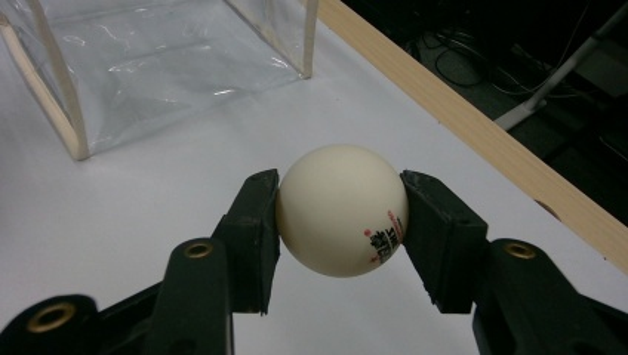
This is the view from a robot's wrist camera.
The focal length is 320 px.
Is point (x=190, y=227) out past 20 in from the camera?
no
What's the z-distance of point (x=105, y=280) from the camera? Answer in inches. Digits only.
8.5
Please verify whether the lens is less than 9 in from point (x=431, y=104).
no
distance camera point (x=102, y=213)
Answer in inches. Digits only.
9.5
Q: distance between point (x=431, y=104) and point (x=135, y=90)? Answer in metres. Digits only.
0.342
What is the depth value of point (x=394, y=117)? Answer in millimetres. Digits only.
356
